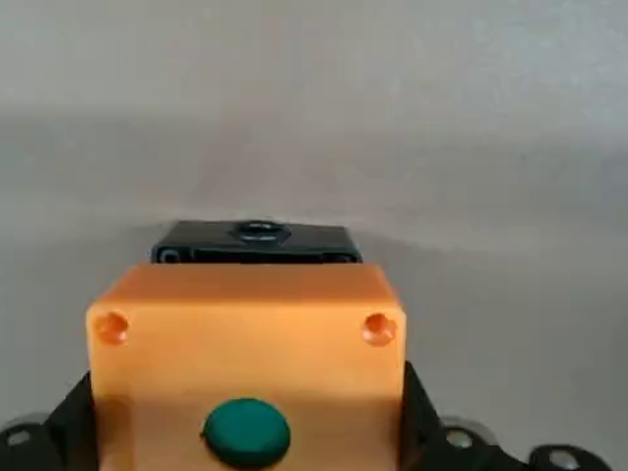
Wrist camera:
Tell me how wide the green button is.
Answer: 2.1 cm
